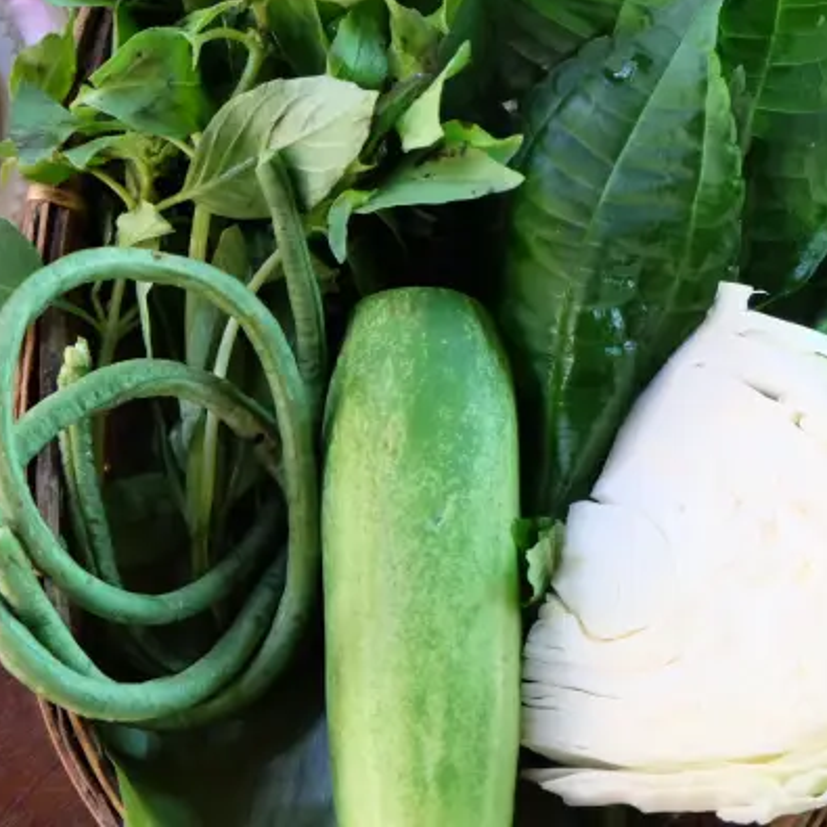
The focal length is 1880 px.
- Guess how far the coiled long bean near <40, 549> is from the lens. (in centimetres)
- about 46.9 centimetres
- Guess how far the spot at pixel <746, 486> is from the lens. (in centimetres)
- about 47.8 centimetres
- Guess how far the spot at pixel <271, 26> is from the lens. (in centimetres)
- about 54.0 centimetres
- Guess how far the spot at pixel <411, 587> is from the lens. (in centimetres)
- about 47.3 centimetres
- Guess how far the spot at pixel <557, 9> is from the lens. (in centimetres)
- about 53.4 centimetres
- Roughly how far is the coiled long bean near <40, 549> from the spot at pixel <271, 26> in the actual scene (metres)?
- about 0.170 metres
